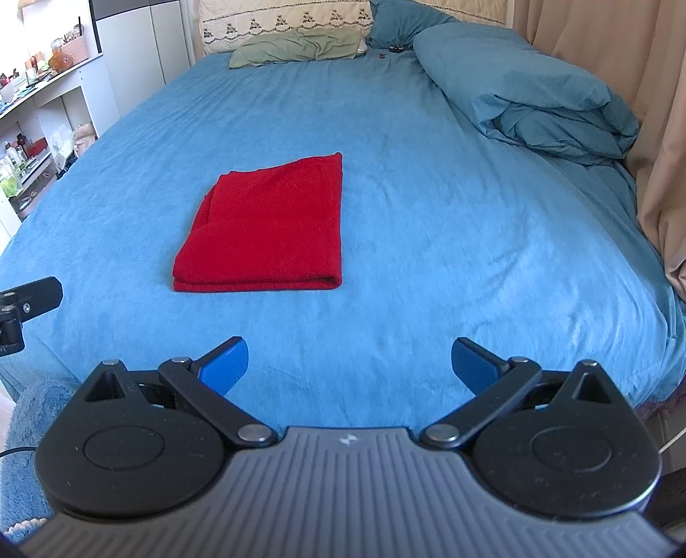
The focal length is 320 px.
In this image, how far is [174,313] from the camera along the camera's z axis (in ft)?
1.232

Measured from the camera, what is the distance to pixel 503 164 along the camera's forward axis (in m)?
0.612

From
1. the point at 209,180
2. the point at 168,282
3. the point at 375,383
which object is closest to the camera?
the point at 375,383

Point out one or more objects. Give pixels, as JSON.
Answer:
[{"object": "blue rug", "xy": [25, 424]}]

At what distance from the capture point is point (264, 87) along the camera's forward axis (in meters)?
1.069

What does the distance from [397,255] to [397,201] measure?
0.134 meters

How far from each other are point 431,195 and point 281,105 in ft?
2.099

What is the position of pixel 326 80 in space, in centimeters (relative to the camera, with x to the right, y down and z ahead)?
(-9.3, -76.6, 109.5)

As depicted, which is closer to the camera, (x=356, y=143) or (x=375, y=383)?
(x=375, y=383)

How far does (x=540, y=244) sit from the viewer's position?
455 millimetres

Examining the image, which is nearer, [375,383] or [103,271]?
[375,383]

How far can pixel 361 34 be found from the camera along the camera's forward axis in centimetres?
135.0

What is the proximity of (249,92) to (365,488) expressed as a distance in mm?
1281

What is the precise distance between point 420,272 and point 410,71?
1.112 m

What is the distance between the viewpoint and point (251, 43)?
1297 mm

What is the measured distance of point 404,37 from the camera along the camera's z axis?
1.255 m

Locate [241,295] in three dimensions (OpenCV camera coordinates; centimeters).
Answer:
(-14.1, 2.7, 39.9)

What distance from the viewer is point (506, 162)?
0.616 metres
